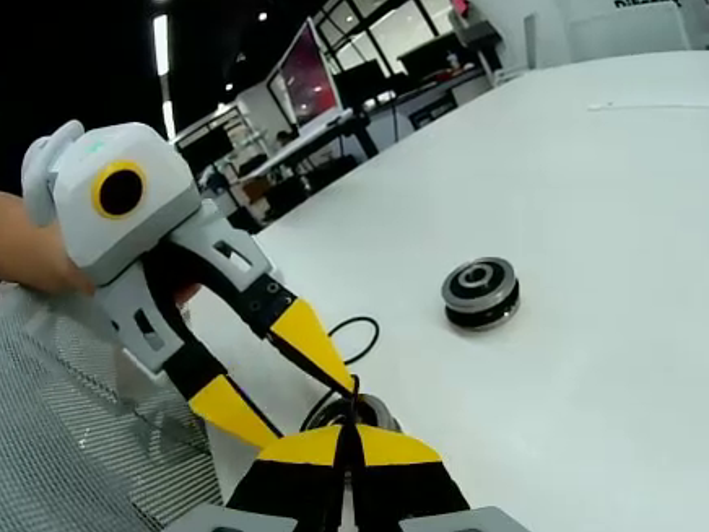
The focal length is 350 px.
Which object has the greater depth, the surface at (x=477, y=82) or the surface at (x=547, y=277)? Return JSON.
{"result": "surface at (x=477, y=82)"}
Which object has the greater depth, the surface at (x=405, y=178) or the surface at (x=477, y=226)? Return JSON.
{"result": "surface at (x=405, y=178)"}
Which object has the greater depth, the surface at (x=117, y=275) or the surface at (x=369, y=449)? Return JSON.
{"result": "surface at (x=117, y=275)"}
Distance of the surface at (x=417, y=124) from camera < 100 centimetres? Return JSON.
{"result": false}
